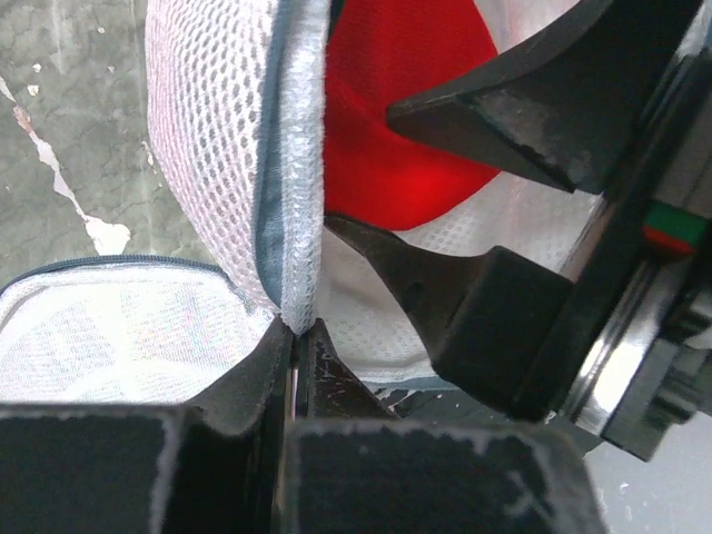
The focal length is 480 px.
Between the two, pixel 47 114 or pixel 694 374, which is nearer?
pixel 694 374

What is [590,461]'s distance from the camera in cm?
31.2

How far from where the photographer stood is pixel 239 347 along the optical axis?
0.199 meters

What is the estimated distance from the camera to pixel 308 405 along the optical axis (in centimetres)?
8.0

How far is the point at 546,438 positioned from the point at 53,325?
0.661 ft

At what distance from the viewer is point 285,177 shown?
100 mm

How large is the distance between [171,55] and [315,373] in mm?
81

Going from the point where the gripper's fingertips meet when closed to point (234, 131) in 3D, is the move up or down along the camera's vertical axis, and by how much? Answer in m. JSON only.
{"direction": "up", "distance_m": 0.046}

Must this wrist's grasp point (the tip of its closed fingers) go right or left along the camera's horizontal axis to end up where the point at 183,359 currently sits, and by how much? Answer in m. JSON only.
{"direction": "left", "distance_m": 0.056}

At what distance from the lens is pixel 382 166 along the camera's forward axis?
7.76 inches

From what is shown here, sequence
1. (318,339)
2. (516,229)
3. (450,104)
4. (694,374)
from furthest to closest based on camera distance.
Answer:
(516,229) > (450,104) > (318,339) > (694,374)

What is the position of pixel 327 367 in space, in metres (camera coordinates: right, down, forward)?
(-0.006, 0.021, 0.099)

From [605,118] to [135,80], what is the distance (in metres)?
0.174

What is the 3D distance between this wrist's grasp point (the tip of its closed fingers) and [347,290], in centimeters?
2.4

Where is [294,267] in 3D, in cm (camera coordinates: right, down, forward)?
(-1.5, 0.0, 11.3)

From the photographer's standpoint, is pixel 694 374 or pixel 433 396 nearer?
pixel 694 374

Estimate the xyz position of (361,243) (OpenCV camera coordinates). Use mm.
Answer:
(1, -7, 150)

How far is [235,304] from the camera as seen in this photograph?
0.198m

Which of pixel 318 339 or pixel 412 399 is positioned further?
pixel 412 399

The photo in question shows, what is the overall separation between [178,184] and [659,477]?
0.371 metres

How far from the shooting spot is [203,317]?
0.644 ft

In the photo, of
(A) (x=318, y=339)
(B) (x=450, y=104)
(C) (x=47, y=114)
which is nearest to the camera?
(A) (x=318, y=339)

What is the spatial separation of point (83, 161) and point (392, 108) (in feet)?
0.415

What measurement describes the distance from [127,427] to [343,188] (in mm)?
166

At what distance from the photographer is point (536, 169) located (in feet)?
0.482

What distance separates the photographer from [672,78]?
0.107 m

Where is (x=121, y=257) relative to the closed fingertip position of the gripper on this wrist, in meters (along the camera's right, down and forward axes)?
(-0.082, -0.022, 0.046)
